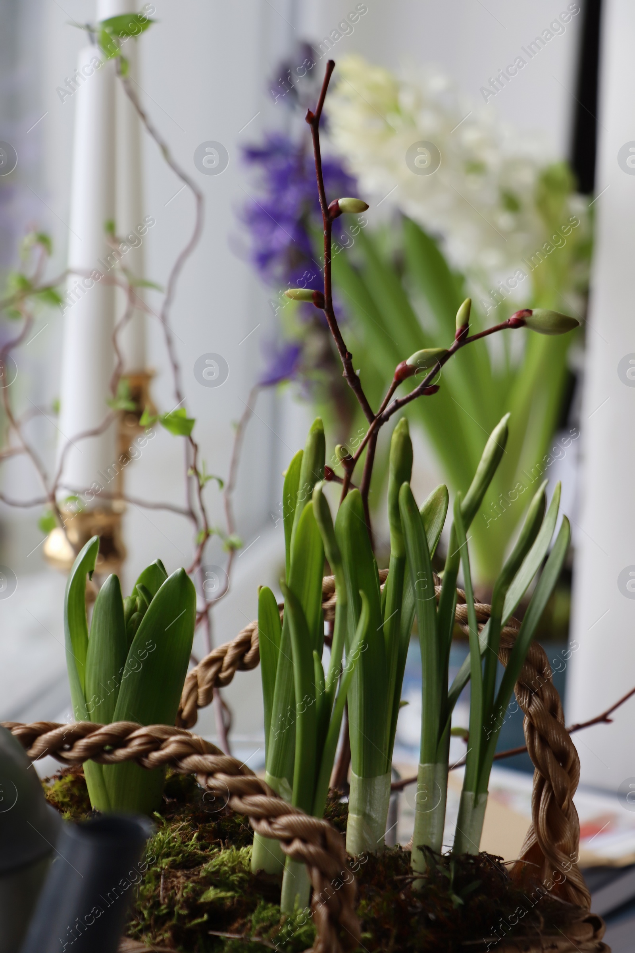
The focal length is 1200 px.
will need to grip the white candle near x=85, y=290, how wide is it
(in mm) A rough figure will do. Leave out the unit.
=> 21
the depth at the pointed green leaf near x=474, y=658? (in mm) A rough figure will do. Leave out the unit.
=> 401
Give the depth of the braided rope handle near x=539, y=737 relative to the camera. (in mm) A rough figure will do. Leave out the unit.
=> 407
